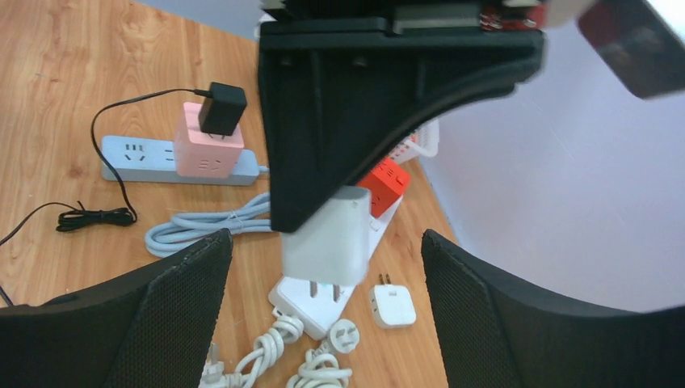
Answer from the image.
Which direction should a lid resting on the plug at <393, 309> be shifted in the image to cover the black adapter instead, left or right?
Left

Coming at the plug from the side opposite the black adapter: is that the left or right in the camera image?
Right

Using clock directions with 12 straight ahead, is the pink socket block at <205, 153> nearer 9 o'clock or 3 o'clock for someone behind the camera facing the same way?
9 o'clock

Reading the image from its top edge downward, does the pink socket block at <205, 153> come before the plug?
Yes

